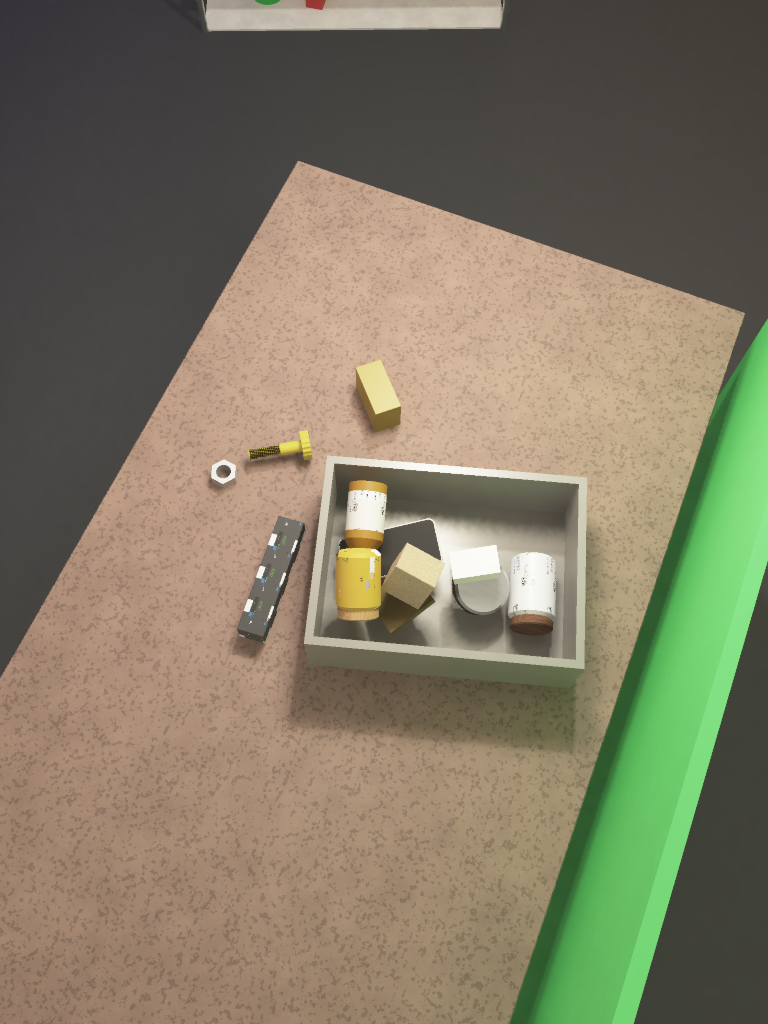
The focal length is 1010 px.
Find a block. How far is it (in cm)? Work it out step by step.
Pixel: (378, 396)
Endpoints: (365, 365), (391, 426)
Span in pixels = sqrt((391 - 365)**2 + (426 - 365)**2) = 66 px
Real span ~ 11.0 cm
Depth = focal length * real span / span in pixels = 1010 * 11.0 / 66 = 168.3 cm
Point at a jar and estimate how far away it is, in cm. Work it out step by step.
Pixel: (532, 593)
Endpoints: (531, 634), (533, 552)
Span in pixels = sqrt((533 - 531)**2 + (634 - 552)**2) = 82 px
Real span ~ 12.5 cm
Depth = focal length * real span / span in pixels = 1010 * 12.5 / 82 = 154.0 cm
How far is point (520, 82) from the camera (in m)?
2.962
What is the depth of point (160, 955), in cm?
139.6
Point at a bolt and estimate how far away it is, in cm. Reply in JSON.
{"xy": [285, 448], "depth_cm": 166.2}
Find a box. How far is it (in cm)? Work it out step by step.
Pixel: (271, 579)
Endpoints: (250, 638), (293, 520)
Span in pixels = sqrt((293 - 250)**2 + (638 - 520)**2) = 126 px
Real span ~ 19.9 cm
Depth = focal length * real span / span in pixels = 1010 * 19.9 / 126 = 159.5 cm
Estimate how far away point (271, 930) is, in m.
1.410
